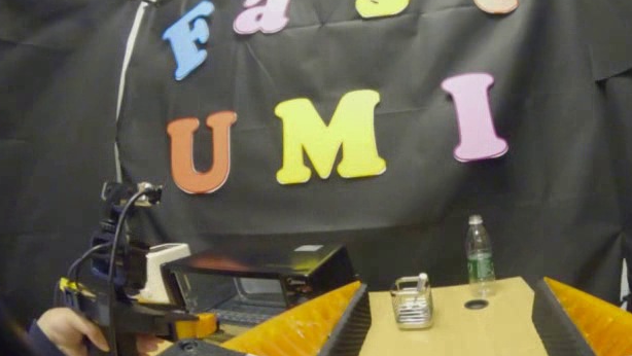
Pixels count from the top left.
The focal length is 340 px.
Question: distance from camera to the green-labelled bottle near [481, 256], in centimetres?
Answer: ~68.8 cm

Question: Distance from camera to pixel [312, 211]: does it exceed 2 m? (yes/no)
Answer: no

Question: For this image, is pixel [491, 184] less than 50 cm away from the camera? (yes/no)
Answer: no

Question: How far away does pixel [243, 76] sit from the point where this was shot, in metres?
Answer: ~1.179 m

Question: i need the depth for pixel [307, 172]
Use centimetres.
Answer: ~107.1 cm

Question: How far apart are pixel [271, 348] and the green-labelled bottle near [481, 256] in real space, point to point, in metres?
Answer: ~0.724 m

